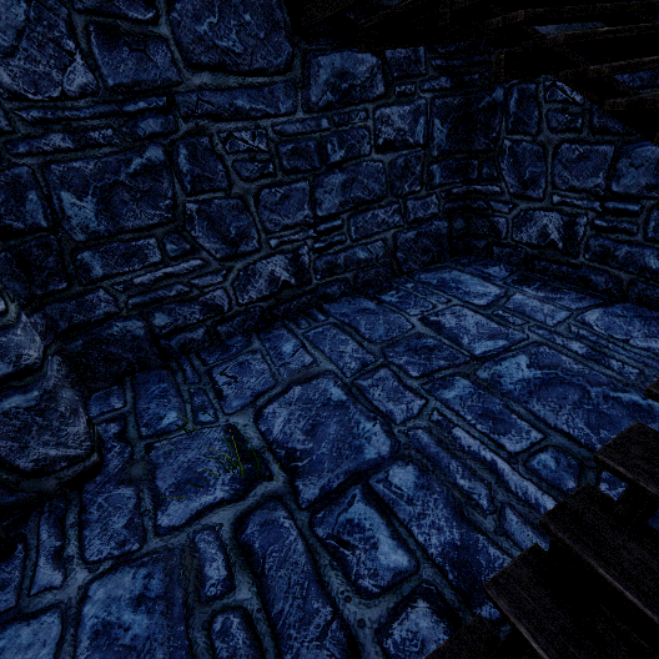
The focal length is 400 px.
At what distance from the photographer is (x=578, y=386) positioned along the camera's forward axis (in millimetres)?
3560

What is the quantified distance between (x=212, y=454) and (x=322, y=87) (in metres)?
4.24

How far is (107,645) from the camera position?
244 cm

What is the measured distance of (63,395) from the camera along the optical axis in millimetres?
3402

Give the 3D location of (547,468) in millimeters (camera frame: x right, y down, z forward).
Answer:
(1627, 1033, 2894)

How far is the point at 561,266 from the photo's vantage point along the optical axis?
524 centimetres

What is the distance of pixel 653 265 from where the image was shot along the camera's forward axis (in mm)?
4204

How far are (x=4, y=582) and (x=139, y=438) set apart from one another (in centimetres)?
134

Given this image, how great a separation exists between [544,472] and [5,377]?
13.0 feet

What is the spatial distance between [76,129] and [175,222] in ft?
3.88

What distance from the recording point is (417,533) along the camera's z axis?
2.66 meters

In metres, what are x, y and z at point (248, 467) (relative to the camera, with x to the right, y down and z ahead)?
(-0.67, 1.16, 3.43)

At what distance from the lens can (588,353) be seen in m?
3.92

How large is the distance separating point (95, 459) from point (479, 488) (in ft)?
10.6

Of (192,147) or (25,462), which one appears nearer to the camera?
(25,462)

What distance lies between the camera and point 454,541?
2570 mm

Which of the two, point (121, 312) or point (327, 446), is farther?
point (121, 312)

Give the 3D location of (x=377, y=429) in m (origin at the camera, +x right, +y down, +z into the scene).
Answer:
(0.44, 0.89, 3.54)

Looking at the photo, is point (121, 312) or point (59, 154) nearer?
point (59, 154)

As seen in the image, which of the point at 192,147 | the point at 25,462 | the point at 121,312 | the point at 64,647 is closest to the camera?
the point at 64,647

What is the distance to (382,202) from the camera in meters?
5.68

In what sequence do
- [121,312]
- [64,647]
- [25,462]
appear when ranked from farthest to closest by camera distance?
[121,312] → [25,462] → [64,647]

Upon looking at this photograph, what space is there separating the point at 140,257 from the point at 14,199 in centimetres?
116
